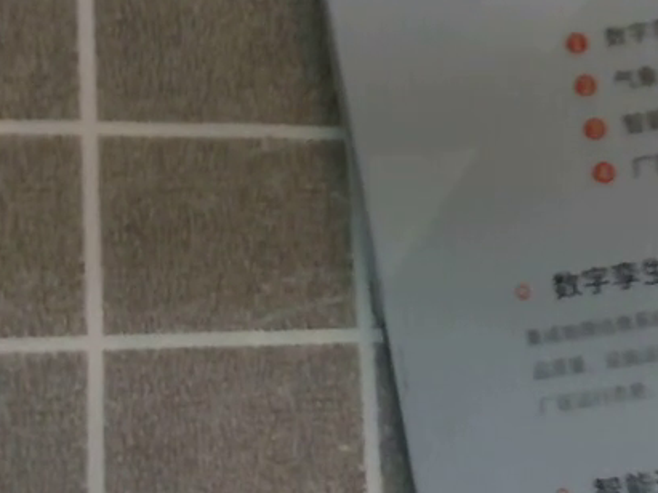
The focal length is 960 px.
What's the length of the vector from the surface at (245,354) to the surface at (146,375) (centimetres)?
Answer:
2.0 centimetres
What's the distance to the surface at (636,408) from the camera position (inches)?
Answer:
7.9 inches
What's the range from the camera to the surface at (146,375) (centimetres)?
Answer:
19.4 centimetres
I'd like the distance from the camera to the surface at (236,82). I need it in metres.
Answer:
0.213 metres
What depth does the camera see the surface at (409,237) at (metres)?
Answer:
0.208 metres
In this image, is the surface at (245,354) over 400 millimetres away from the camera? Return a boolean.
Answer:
false
